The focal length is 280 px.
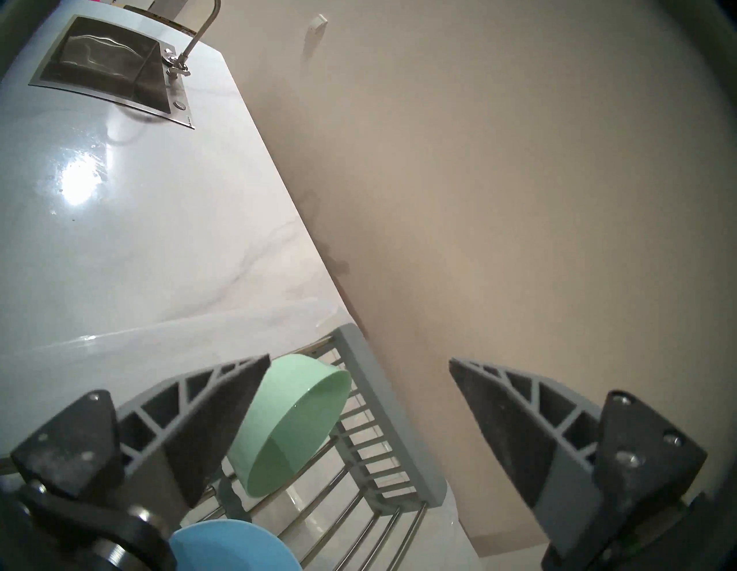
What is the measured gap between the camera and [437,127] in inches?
34.42

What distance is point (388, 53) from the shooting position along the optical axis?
931mm

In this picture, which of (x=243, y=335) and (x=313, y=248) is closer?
(x=243, y=335)

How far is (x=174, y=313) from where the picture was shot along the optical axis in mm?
398

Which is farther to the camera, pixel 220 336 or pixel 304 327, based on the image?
pixel 304 327

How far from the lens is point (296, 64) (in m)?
1.140

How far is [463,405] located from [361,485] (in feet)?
2.280

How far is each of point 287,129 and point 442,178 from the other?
744mm

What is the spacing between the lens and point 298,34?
112.9 centimetres

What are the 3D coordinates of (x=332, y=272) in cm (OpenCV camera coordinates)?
(-12.4, -3.8, 110.7)

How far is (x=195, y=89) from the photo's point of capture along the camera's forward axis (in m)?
0.768

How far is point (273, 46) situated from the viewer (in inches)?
47.43

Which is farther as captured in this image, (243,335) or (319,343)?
(243,335)

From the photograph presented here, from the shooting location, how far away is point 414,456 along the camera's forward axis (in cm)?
27.0

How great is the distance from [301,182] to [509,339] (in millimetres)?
980

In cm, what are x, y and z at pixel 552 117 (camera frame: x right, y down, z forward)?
(54.3, -47.5, 70.5)

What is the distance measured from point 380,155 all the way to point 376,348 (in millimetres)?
699

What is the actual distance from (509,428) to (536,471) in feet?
0.047

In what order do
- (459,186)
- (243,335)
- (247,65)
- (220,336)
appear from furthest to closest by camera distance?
(247,65) > (459,186) > (243,335) > (220,336)

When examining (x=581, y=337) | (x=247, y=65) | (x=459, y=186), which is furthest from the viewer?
(x=247, y=65)

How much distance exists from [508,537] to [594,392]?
617 millimetres

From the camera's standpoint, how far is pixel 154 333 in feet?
1.174

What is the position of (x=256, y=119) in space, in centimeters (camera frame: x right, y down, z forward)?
(-52.1, -79.2, 127.3)
